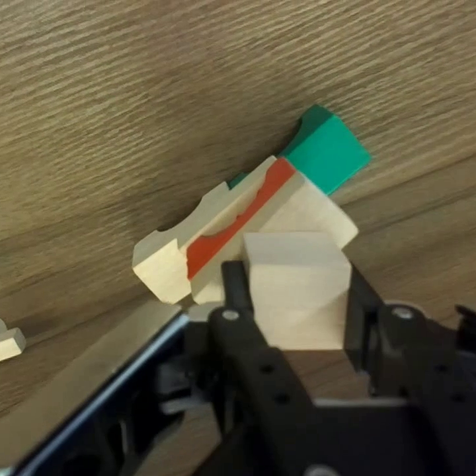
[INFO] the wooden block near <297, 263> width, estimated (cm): 3
